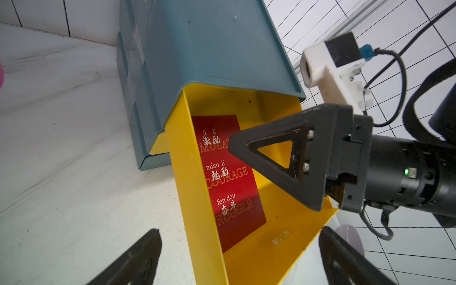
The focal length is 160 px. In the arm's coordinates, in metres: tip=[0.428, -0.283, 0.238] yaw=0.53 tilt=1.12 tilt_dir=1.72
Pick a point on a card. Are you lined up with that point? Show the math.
Card: pixel (230, 179)
Going straight down, the gripper lands at: (214, 234)
Offset right in the picture ~ 0.041 m
Offset up in the picture ~ 0.055 m
Picture right, in the arm's axes = (cos(yaw), sin(yaw)) = (cos(0.53), sin(0.53)) = (0.863, 0.506)
Picture up, in the arm's axes = (-sin(yaw), cos(yaw)) = (-0.506, 0.863)
Move = offset right * picture right + offset up * picture up = 0.041 * (0.863, 0.506) + 0.055 * (-0.506, 0.863) = (0.008, 0.068) m
New position = tip + move = (0.428, -0.283) + (0.008, 0.068) = (0.436, -0.215) m
Length of the move = sqrt(0.008**2 + 0.068**2) = 0.068 m
Lined up (within 0.02 m)? 0.068 >= 0.02, so no
